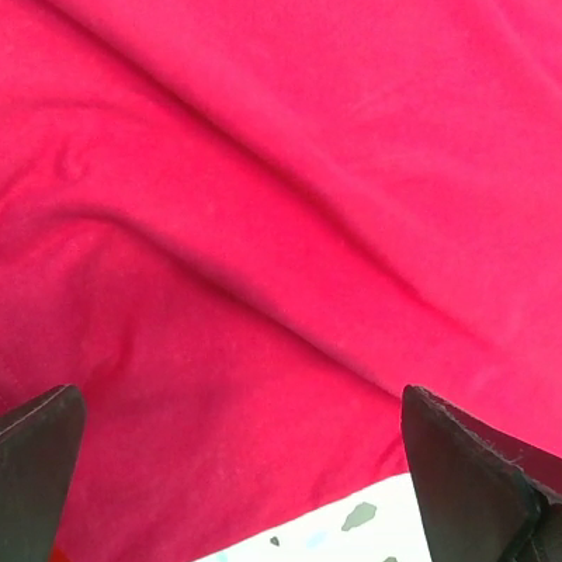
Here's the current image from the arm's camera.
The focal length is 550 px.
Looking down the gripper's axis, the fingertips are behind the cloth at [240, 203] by 9.8 cm.
